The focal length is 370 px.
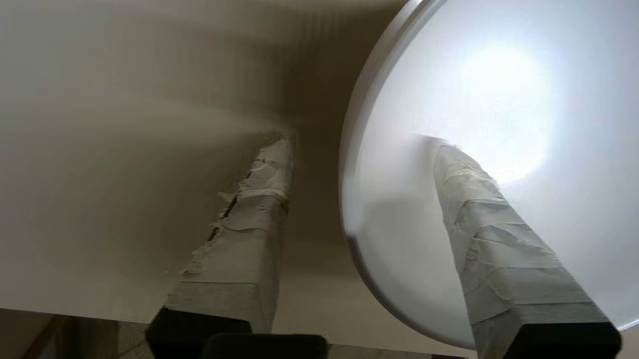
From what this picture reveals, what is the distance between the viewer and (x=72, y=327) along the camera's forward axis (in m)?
1.314

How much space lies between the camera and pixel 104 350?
1.426 meters

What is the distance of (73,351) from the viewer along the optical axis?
1368mm

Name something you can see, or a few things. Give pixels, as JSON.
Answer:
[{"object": "bowl", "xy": [537, 80]}]

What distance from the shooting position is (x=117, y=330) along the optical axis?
1389 mm

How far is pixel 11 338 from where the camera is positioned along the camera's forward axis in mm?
709

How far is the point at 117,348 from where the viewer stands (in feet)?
4.702
